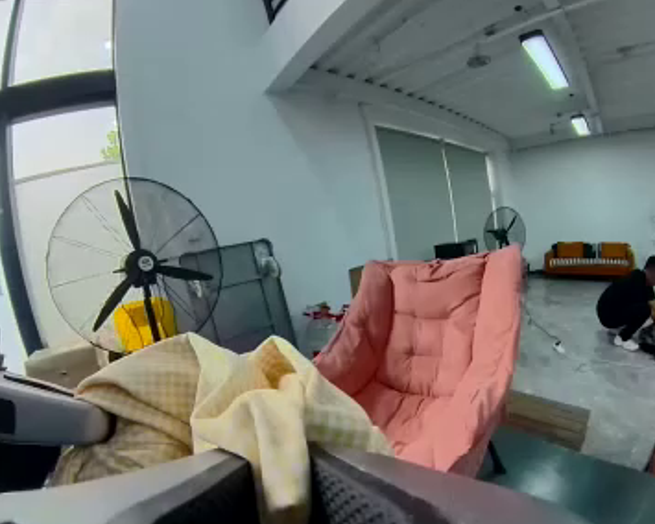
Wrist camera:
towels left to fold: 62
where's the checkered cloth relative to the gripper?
In the gripper's jaws
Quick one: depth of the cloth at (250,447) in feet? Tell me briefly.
0.3 feet, roughly.
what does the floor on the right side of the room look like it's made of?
It looks like bare, smooth concrete.
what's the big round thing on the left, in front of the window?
It's a large black fan with a wire guard.
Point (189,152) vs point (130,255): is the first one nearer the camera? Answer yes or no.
no
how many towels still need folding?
There are 62 towels left to fold.
